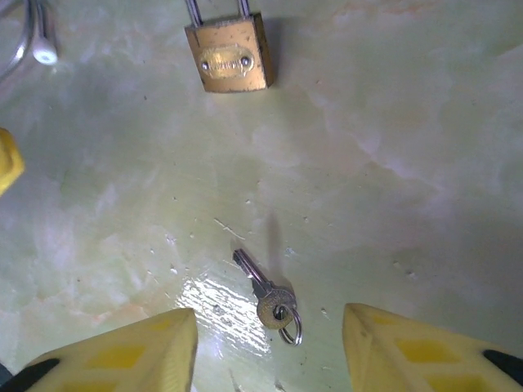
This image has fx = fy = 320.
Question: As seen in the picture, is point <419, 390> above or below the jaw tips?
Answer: Below

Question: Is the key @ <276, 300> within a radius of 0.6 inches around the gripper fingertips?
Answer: Nope

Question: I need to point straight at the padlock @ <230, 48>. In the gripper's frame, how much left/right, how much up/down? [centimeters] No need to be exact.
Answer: Left: 1 centimeter, then up: 7 centimeters

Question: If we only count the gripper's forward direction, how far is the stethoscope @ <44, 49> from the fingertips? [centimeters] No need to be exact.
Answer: Roughly 13 centimeters

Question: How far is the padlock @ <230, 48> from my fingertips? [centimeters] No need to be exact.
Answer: Roughly 9 centimeters

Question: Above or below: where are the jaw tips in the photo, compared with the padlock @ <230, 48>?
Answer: Below

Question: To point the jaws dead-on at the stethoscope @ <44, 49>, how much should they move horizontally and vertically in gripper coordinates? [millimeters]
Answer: Left: 127 millimeters, then up: 73 millimeters

